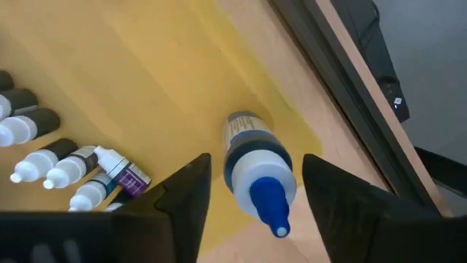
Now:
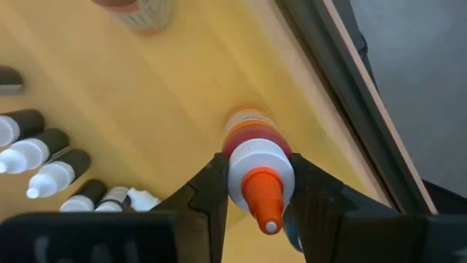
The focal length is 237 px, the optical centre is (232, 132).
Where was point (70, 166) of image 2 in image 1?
[33, 122]
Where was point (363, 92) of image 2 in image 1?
[329, 41]
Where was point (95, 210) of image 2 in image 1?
[58, 163]
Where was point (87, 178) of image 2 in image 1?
[58, 137]
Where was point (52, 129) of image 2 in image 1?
[20, 89]
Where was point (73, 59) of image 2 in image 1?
[34, 20]
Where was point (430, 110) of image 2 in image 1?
[465, 89]
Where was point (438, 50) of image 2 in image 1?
out of view
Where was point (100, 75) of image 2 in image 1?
[62, 36]
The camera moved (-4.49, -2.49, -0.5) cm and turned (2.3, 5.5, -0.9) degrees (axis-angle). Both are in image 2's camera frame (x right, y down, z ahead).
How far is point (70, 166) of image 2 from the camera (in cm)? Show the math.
Match in image 1: (33, 122)
Lens distortion: small
Corrected for the turn = (33, 122) rotated by (-2.3, -5.5, 0.9) degrees = (-9, 127)
Disparity in x = -9 - 70 = -79 px
Pixels from centre = -9 - 232 = -241 px
Depth = (focal length * move right - pixels from centre * move ahead) / disparity = (237 * (-4.49) - (-241) * (-0.5)) / (-79) = (-1064.13 - 120.5) / (-79) = -1184.63 / (-79) = 15.0 cm
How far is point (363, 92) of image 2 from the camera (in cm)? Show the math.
Match in image 1: (329, 41)
Lens distortion: small
Corrected for the turn = (329, 41) rotated by (-2.3, -5.5, 0.9) degrees = (303, 56)
Disparity in x = 303 - 363 = -60 px
Pixels from centre = 303 - 232 = 71 px
Depth = (focal length * move right - pixels from centre * move ahead) / disparity = (237 * (-4.49) - 71 * (-0.5)) / (-60) = (-1064.13 - (-35.5)) / (-60) = -1028.63 / (-60) = 17.1 cm
